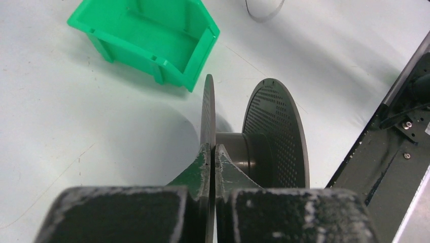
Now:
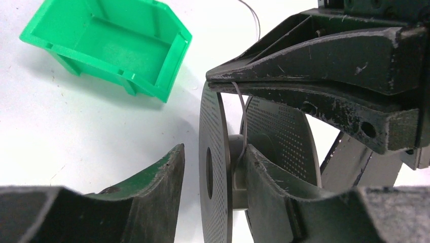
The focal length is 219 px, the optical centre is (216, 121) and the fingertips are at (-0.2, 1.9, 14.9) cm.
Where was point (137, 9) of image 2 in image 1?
[172, 3]
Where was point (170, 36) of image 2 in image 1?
[199, 30]
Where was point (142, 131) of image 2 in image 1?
[166, 118]
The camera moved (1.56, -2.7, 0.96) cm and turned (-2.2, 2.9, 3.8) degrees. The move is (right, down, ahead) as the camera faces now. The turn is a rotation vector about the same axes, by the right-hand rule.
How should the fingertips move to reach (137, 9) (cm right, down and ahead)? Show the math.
Same point in image 1: (172, 3)
Lens distortion: small
Corrected for the turn = (172, 3) rotated by (2.2, -2.9, -3.8) degrees = (151, -6)
Disparity in y = -6 - 9 = -15 px
Pixels from centre = -6 - 121 = -127 px
Depth = (focal length * move down - pixels from centre * move ahead) / disparity = (219 * (-2.7) - (-127) * 0.96) / (-15) = (-591.3 - (-121.92)) / (-15) = -469.38 / (-15) = 31.3 cm
Right of the camera ~ -11.4 cm
Down from the camera ~ -16.2 cm
From the fingertips = (right, down, depth) - fingertips = (-11.4, -16.2, 31.3) - (-0.2, 1.9, 14.9) = (-11.2, -18.1, 16.4) cm
Between the fingers? no
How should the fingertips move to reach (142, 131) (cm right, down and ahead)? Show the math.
Same point in image 1: (166, 118)
Lens distortion: small
Corrected for the turn = (166, 118) rotated by (2.2, -2.9, -3.8) degrees = (154, 113)
Disparity in y = 113 - 131 = -18 px
Pixels from centre = 113 - 121 = -8 px
Depth = (focal length * move down - pixels from centre * move ahead) / disparity = (219 * (-2.7) - (-8) * 0.96) / (-18) = (-591.3 - (-7.68)) / (-18) = -583.62 / (-18) = 32.4 cm
Right of the camera ~ -11.1 cm
Down from the camera ~ 1.5 cm
From the fingertips = (right, down, depth) - fingertips = (-11.1, 1.5, 32.4) - (-0.2, 1.9, 14.9) = (-10.9, -0.4, 17.5) cm
Between the fingers? no
